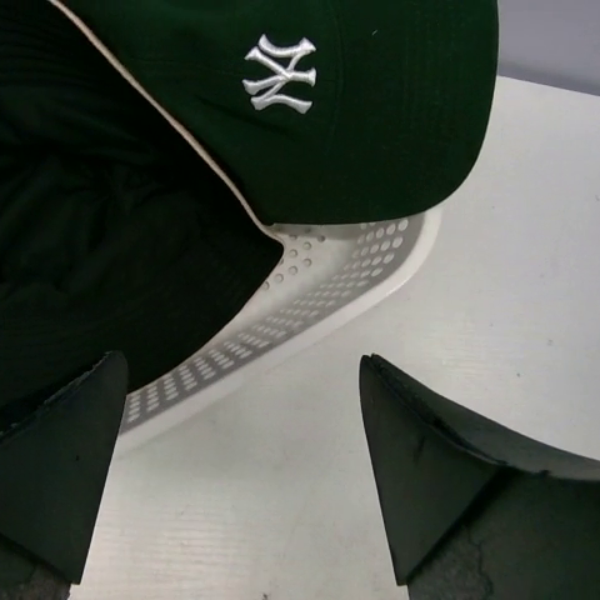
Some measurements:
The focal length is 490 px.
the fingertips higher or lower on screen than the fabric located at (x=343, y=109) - Lower
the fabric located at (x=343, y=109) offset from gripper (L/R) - Right by 4.3 centimetres
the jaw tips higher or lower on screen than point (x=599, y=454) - Higher
